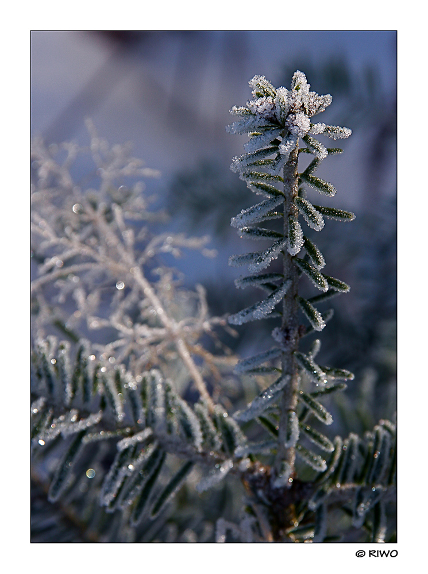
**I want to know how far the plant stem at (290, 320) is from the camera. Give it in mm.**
194

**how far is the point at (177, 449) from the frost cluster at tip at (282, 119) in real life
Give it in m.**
0.129

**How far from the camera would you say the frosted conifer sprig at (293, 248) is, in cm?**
17.2

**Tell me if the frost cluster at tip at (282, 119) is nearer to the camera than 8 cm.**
Nope

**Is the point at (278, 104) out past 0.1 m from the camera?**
Yep

